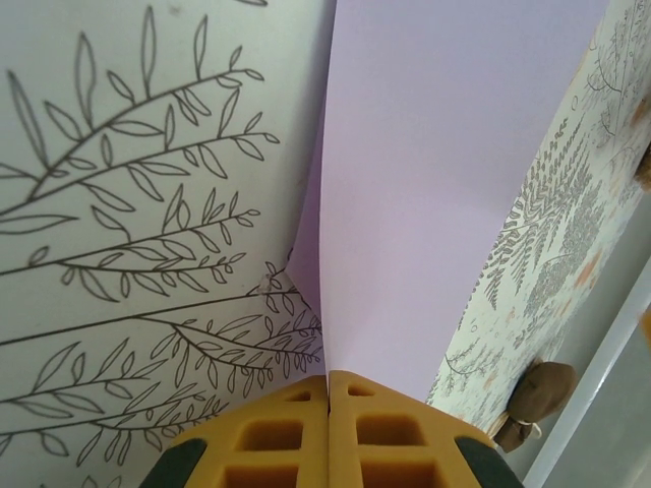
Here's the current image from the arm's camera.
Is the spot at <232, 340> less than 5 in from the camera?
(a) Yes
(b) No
a
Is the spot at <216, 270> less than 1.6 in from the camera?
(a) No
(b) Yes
a
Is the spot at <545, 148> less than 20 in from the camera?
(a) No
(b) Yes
b
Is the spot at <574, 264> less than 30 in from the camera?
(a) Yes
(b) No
a
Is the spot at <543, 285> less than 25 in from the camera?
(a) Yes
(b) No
a
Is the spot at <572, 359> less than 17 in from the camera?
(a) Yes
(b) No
b
